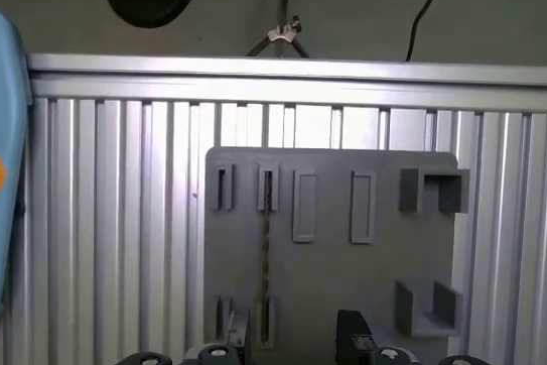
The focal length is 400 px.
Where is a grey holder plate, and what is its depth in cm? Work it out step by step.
Position in the image: (363, 219)
Opposite edges: (204, 274), (449, 279)
Apparent size = √((449 − 204)² + (279 − 274)²) = 245 px
True size ≈ 20.4 cm
Distance = focal length × true size / apparent size = 400 × 20.4 / 245 = 33.3 cm
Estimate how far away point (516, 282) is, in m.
0.34
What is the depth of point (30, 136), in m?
0.33
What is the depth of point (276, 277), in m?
0.33
